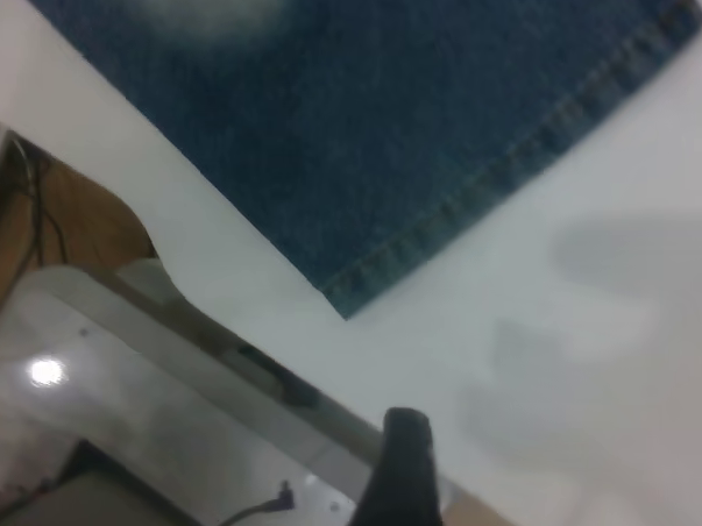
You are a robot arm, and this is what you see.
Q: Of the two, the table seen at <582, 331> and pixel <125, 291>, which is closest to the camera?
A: the table seen at <582, 331>
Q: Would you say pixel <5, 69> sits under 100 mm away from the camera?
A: no
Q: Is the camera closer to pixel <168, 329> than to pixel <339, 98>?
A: no
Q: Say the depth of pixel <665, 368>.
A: approx. 284 mm
